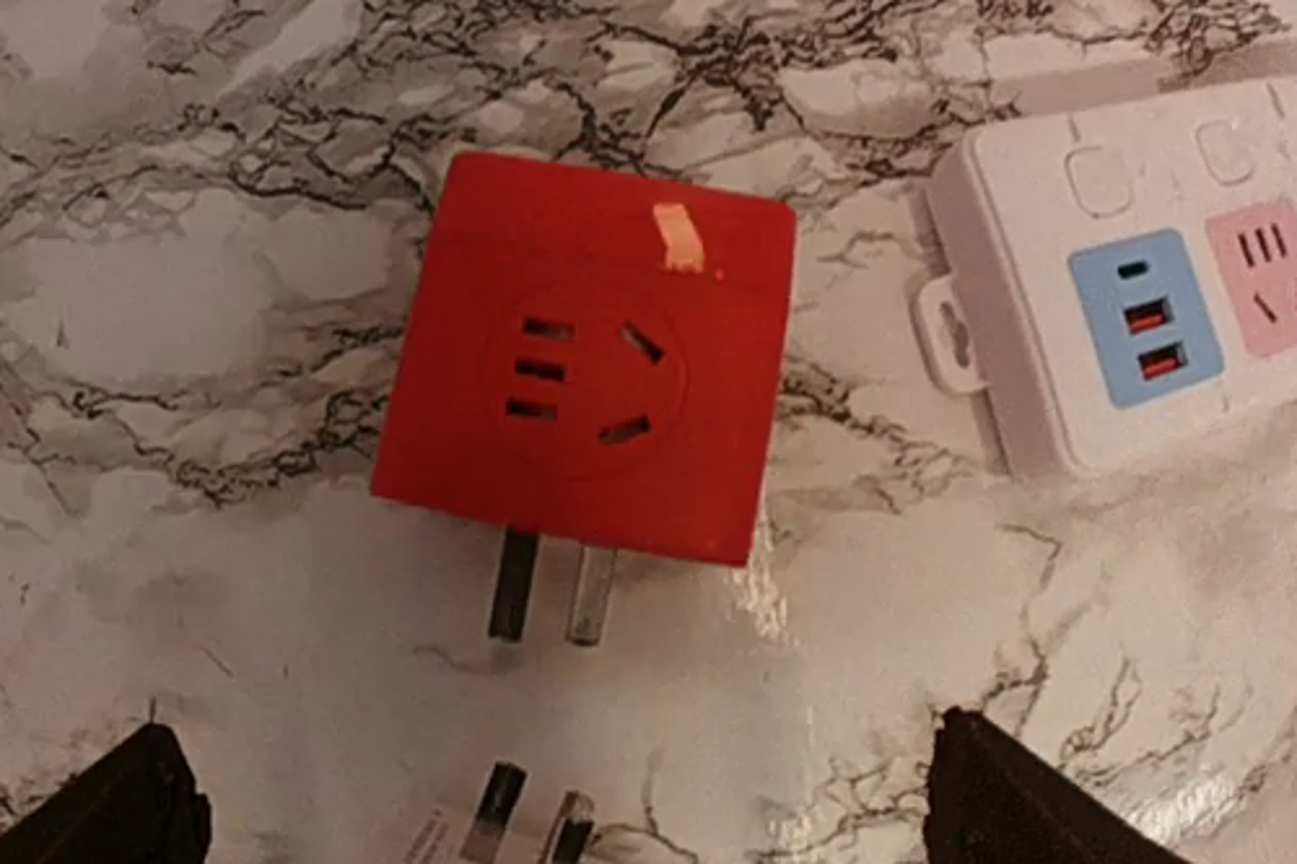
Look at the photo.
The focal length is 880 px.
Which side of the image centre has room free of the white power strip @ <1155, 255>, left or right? left
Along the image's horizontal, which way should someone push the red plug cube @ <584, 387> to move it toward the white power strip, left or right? right
